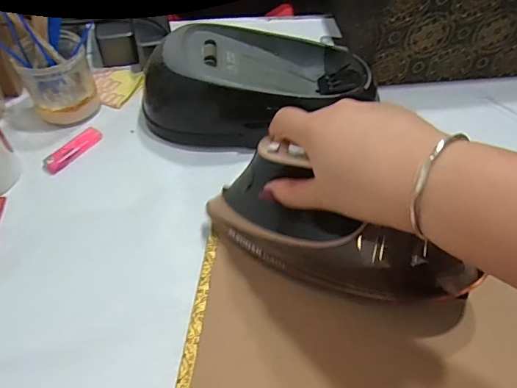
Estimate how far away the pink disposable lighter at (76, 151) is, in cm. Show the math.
Edges: (45, 170), (98, 130)
Actual size ≈ 8.1 cm
Size in the image = sqrt((98 - 45)^2 + (170 - 130)^2) = 66 px
Focal length ≈ 430 px
Distance from the camera = focal length * actual size / size in the image = 430 * 8.1 / 66 = 52.8 cm
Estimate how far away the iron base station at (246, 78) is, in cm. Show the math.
Edges: (144, 84), (378, 91)
Actual size ≈ 29.3 cm
Size in the image = sqrt((378 - 144)^2 + (91 - 84)^2) = 234 px
Distance from the camera = focal length * actual size / size in the image = 430 * 29.3 / 234 = 53.8 cm
